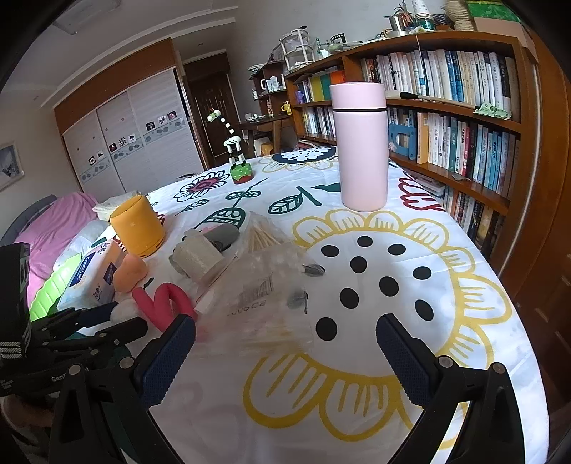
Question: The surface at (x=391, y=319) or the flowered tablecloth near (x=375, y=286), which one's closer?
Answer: The surface at (x=391, y=319).

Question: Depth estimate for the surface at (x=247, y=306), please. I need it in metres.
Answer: About 0.186 metres.

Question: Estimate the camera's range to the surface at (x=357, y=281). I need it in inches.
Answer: About 7.2 inches.

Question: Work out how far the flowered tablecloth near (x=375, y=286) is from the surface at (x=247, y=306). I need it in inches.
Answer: About 4.4 inches.

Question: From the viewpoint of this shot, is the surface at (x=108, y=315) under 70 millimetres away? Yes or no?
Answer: No.

